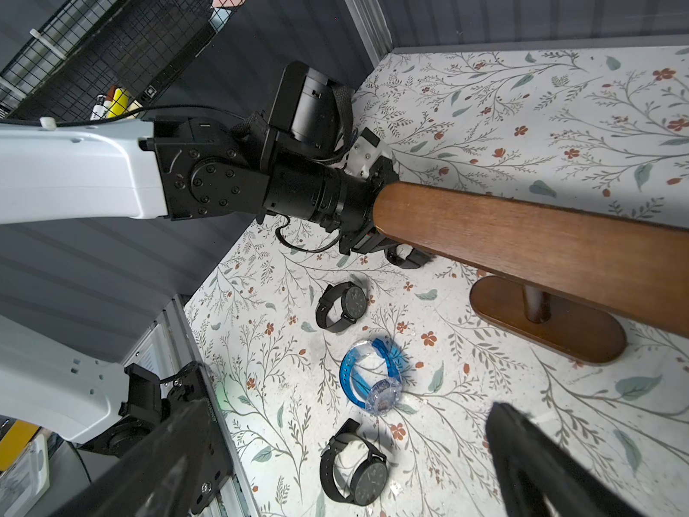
Q: Checking: how far is the blue watch near <373, 371> from my camera right now?
Options: 35.0 cm | 50.5 cm
A: 35.0 cm
Q: the camera and the loose black watch near <343, 306> less than 20 cm apart?
Options: Yes | No
A: No
Q: Judging from the image, how far is the surface at <346, 475> from the loose black watch near <343, 306>?
Options: 17.0 cm | 34.2 cm
A: 17.0 cm
Q: Could you tell me how far apart the blue watch near <373, 371> and the surface at <39, 285> really are?
Options: 59.6 cm | 33.0 cm
A: 59.6 cm
Q: In this picture, how far from the camera is the surface at <383, 291>?
Options: 65.3 cm | 39.1 cm | 23.4 cm | 14.0 cm
A: 39.1 cm
Q: In this image, which is closer: the surface at <39, 285> or the surface at <466, 274>?
Options: the surface at <39, 285> | the surface at <466, 274>
A: the surface at <466, 274>
Q: Measure the straight-line distance from the surface at <33, 72> to the surface at <383, 291>.
Options: 119.5 cm | 54.7 cm
A: 54.7 cm
